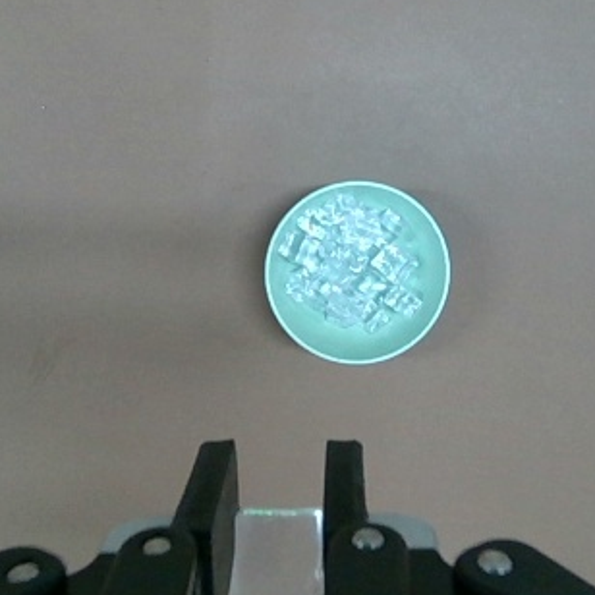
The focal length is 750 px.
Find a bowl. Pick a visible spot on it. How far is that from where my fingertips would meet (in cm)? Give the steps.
Where the fingertips would meet: pixel (279, 481), depth: about 16.4 cm
Bowl: pixel (348, 346), depth: about 57.3 cm
Forward = object depth - fingertip depth = 57.3 - 16.4 = 40.9 cm
Right of the fingertips: about 2.6 cm
Down from the fingertips: about 4.5 cm
Total distance = sqrt(forward^2 + right^2 + down^2) = sqrt(40.9^2 + 2.6^2 + 4.5^2) = 41.2 cm
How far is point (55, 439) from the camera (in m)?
0.60
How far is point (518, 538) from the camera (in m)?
0.62
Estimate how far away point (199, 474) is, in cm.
14.3
